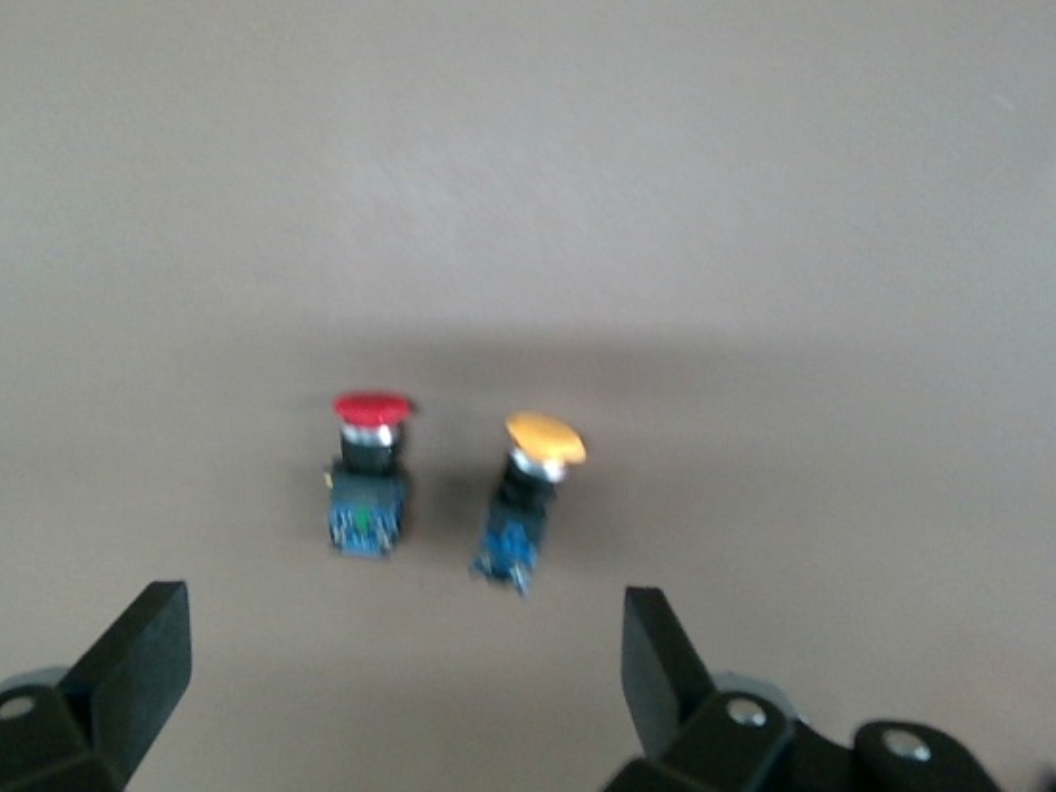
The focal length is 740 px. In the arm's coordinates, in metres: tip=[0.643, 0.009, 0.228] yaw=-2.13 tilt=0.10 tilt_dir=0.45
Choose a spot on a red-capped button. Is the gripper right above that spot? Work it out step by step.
Red-capped button: at (370, 408)
Where the gripper would land: (474, 422)
Gap right in the picture ≈ -0.050 m
Gap up in the picture ≈ 0.011 m
Picture right, in the arm's axes = (cos(yaw), sin(yaw)) = (cos(-2.13), sin(-2.13)) = (-0.531, -0.848)
Picture up, in the arm's axes = (-sin(yaw), cos(yaw)) = (0.848, -0.531)
Move = gap right · picture right + gap up · picture up = -0.050 · (-0.531, -0.848) + 0.011 · (0.848, -0.531) = (0.036, 0.037) m
Target = tip + move = (0.643, 0.009) + (0.036, 0.037) = (0.679, 0.046) m
Distance to move = √(0.036² + 0.037²) = 0.052 m
Lined up (within 0.02 m)? 0.052 ≥ 0.02, so no
